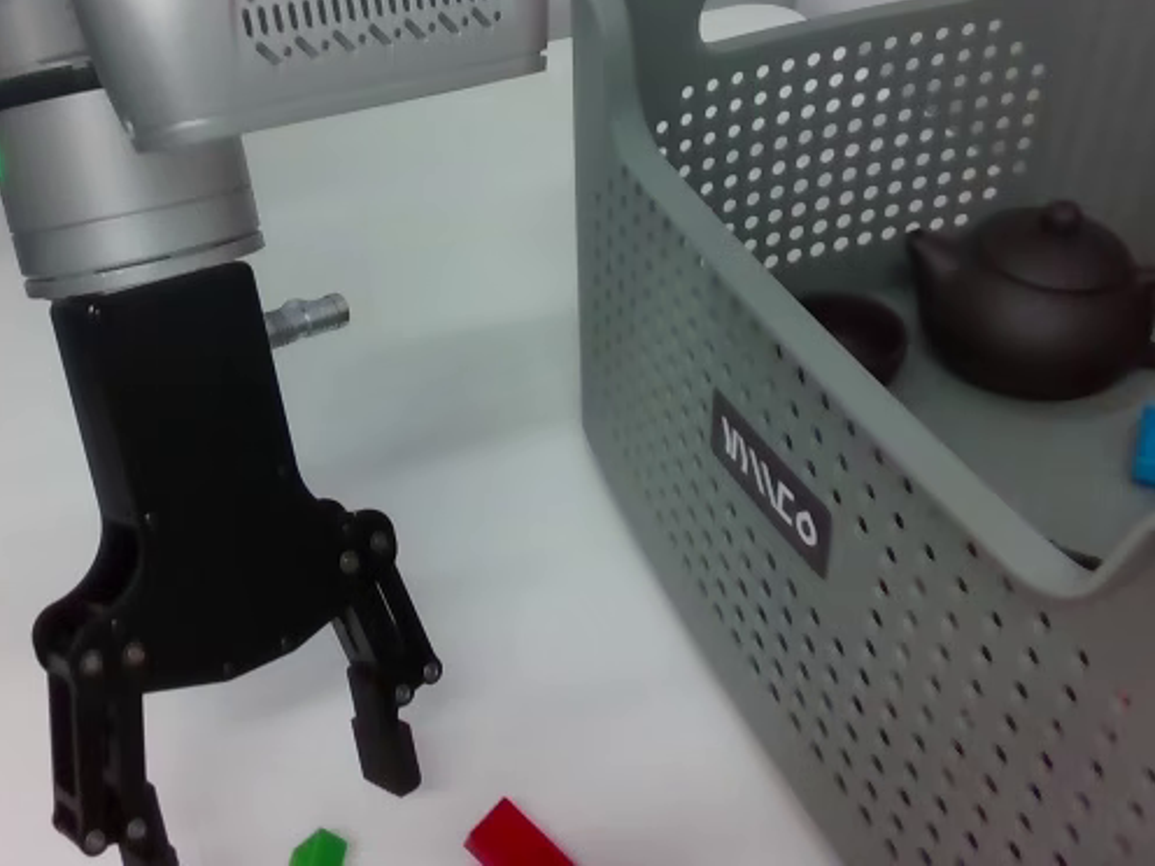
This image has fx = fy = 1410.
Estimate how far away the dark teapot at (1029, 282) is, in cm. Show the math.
True size ~ 7.3 cm
Endpoints: (1011, 208), (1058, 400)
Size in pixels = sqrt((1058 - 1011)**2 + (400 - 208)**2) = 198 px
Depth = focal length * true size / size in pixels = 1410 * 7.3 / 198 = 52.0 cm
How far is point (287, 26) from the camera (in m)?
0.280
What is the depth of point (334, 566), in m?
0.341
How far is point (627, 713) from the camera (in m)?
0.428
